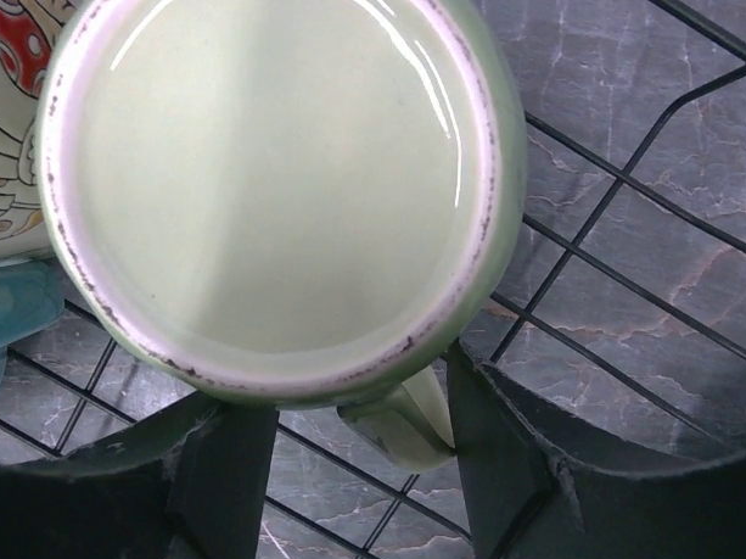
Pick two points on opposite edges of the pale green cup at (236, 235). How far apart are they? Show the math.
Actual size ≈ 8.1 cm
Opposite edges: (49, 235), (516, 235)
Size in the image = 516 - 49 = 467 px
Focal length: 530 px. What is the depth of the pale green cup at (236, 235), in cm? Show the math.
Distance = focal length · actual size / size in the image = 530 · 8.1 / 467 = 9.2 cm
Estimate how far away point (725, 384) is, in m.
0.19
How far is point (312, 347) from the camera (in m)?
0.09
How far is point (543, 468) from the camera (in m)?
0.07
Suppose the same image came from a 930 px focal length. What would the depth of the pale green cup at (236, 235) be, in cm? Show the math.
Distance = focal length · actual size / size in the image = 930 · 8.1 / 467 = 16.1 cm
